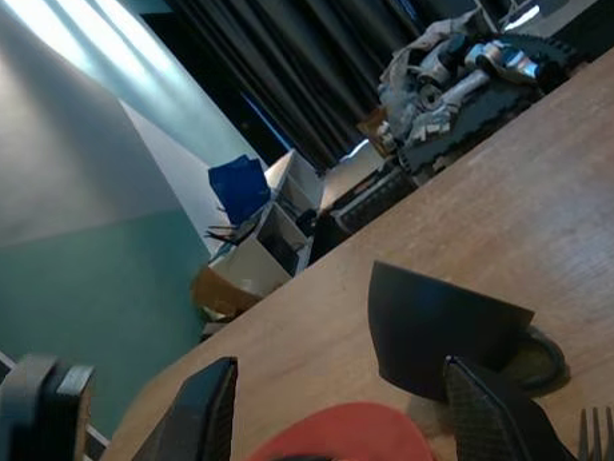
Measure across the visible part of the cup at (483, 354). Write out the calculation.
True size ~ 10.2 cm
Edges: (368, 319), (560, 378)
Size in pixels = sqrt((560 - 368)**2 + (378 - 319)**2) = 201 px
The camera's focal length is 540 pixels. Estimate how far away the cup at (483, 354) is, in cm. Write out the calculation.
Distance from the camera = focal length * true size / size in pixels = 540 * 10.2 / 201 = 27.4 cm
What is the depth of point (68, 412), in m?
0.192
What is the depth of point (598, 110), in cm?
45.3
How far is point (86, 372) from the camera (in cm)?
21.2
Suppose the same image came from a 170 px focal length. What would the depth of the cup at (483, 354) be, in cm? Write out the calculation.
Distance from the camera = focal length * true size / size in pixels = 170 * 10.2 / 201 = 8.6 cm
